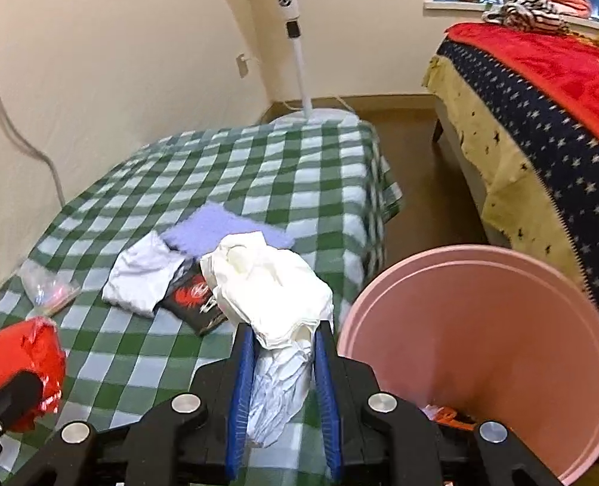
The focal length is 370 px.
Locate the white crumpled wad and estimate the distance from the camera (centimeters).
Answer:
(268, 291), 13.1 centimeters

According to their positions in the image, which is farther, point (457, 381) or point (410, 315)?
point (457, 381)

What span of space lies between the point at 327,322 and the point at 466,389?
16.31 inches

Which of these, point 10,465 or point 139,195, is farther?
point 139,195

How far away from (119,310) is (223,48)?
1.09 m

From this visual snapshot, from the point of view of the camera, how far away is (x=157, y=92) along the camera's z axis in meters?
0.78

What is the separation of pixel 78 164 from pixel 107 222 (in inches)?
6.82

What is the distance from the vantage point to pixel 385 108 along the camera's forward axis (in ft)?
5.17

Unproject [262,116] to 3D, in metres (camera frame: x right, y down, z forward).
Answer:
(-0.158, -0.548, 1.518)

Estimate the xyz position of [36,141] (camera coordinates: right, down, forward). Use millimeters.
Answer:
(-414, -164, 456)

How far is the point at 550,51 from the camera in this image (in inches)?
19.11

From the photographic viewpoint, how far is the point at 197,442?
0.07 meters

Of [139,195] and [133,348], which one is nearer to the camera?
[133,348]

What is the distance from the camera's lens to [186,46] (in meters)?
0.90

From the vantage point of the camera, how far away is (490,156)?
575 millimetres

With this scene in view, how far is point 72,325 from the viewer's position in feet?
1.08

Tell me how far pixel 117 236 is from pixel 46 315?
151 millimetres

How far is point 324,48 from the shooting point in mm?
1429
